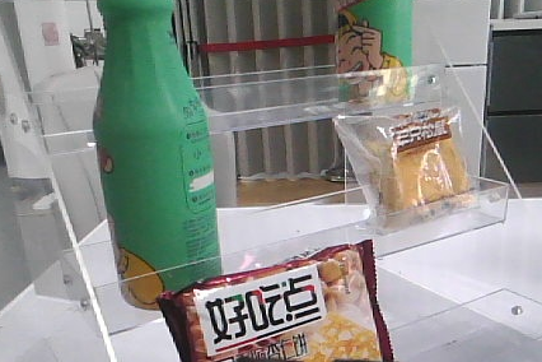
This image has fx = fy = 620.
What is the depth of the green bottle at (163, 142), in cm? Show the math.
Physical size ≈ 6.2 cm
Opposite edges: (98, 152), (208, 136)
Size in pixels = √((208 − 98)² + (152 − 136)²) = 111 px
Depth = focal length × physical size / size in pixels = 620 × 6.2 / 111 = 34.6 cm
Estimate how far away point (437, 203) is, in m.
0.490
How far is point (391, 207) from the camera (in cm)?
47.7
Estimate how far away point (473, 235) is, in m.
0.784
